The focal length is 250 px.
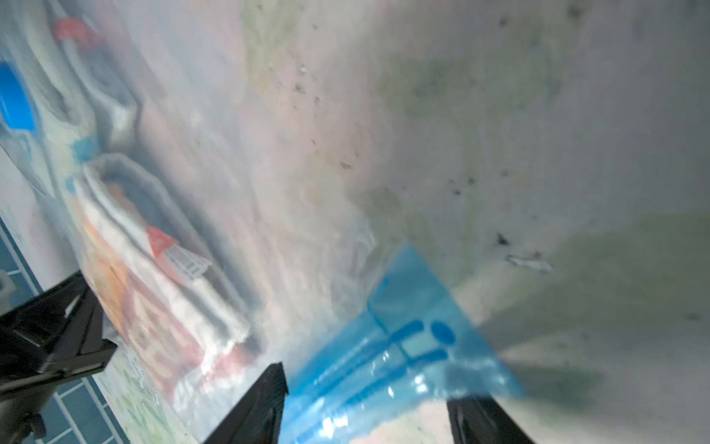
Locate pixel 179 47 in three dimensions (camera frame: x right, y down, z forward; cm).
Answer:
(-8.5, -8.1, 11.8)

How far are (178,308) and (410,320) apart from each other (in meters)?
0.12

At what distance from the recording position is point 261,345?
154 mm

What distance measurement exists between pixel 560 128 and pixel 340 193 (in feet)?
0.23

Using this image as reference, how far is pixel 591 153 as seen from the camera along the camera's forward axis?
6.2cm

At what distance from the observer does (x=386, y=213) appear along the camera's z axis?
0.09 m

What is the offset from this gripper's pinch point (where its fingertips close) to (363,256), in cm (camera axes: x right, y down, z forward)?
(0.1, -4.0, 0.9)

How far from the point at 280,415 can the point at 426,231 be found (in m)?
0.08

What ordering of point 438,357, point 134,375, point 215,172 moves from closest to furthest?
point 438,357 → point 215,172 → point 134,375

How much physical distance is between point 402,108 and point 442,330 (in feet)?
0.25

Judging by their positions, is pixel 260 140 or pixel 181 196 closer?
pixel 260 140

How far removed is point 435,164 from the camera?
80mm

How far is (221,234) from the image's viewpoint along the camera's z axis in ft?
0.46

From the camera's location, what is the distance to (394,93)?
0.08 m

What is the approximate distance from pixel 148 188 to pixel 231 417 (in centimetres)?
13.9

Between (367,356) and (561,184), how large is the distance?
0.317 ft

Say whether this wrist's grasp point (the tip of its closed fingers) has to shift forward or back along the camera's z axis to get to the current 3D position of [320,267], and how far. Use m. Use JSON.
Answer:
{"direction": "forward", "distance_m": 0.022}

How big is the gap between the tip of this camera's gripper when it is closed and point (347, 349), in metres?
0.03

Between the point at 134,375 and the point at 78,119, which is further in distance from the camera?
the point at 134,375

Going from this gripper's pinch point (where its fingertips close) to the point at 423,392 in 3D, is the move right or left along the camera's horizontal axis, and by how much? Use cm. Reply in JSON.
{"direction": "right", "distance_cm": 2.7}

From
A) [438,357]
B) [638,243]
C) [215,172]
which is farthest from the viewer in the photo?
[215,172]

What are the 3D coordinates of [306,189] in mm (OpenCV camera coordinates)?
(-23, -16, 108)

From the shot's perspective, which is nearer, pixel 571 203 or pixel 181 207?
pixel 571 203

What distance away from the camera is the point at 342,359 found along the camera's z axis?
125 millimetres

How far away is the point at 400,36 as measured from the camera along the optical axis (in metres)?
0.07

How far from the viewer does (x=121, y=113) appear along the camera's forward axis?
0.14 m

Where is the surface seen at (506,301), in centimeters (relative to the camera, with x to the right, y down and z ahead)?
(4.9, 2.2, 8.2)
